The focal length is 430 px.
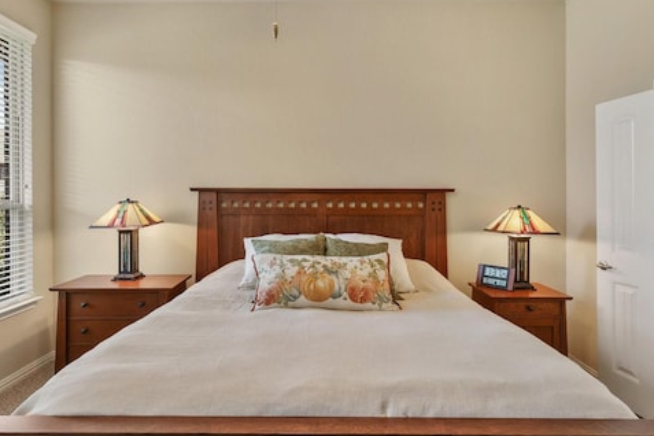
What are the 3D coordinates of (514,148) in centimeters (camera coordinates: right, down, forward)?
(147, -55, 336)

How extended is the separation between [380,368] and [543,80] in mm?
2873

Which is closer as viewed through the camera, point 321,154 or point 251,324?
point 251,324

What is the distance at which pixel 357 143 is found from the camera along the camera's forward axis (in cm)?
333

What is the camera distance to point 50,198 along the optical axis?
11.0 feet

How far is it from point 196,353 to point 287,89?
228cm

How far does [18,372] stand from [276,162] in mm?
2383

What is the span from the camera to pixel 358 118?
332 centimetres

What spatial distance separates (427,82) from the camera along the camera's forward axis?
10.9 ft

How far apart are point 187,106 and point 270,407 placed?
8.76 ft

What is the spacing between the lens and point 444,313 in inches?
85.6

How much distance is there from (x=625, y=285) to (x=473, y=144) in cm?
138

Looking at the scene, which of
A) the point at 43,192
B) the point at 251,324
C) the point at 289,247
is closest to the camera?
the point at 251,324

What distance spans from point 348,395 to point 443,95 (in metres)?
2.64

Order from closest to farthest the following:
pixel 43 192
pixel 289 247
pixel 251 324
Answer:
pixel 251 324 < pixel 289 247 < pixel 43 192

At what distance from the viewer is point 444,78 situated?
3.32m

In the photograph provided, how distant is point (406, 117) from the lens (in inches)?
131

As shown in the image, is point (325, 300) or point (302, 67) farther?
point (302, 67)

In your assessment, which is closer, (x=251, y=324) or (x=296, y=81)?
(x=251, y=324)

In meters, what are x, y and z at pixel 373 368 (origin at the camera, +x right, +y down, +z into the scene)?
(0.16, 0.51, 1.49)

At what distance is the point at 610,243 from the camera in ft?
9.21

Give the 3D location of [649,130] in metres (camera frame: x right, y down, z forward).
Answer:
(1.84, -0.50, 2.46)

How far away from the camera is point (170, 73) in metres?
3.32
